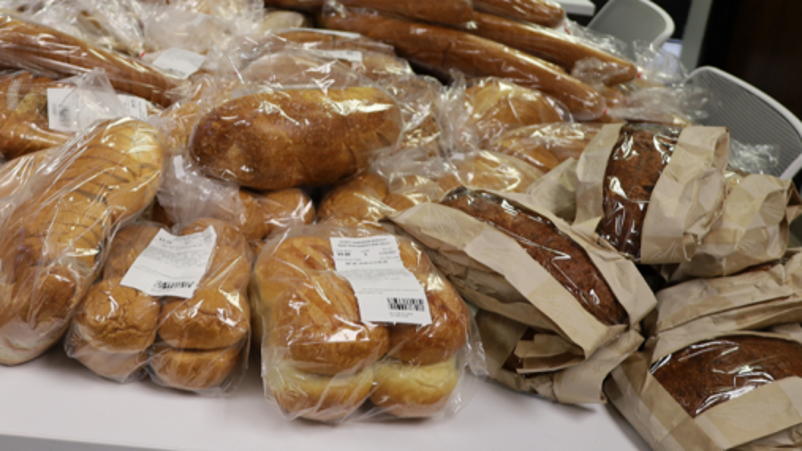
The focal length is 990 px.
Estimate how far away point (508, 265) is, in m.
1.151
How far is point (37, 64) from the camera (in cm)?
138.5
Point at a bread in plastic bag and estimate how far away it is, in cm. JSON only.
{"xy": [62, 236], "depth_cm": 111.2}
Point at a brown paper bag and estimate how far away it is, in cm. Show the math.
Pixel: (527, 280)
Edges: (394, 217), (625, 331)
Span in the image = √((625 - 394)² + (331 - 217)²) = 258 px
Physical span ≈ 30.0 cm
Depth = focal length × physical span / span in the image = 990 × 30.0 / 258 = 115.1 cm
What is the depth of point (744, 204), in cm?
122.5
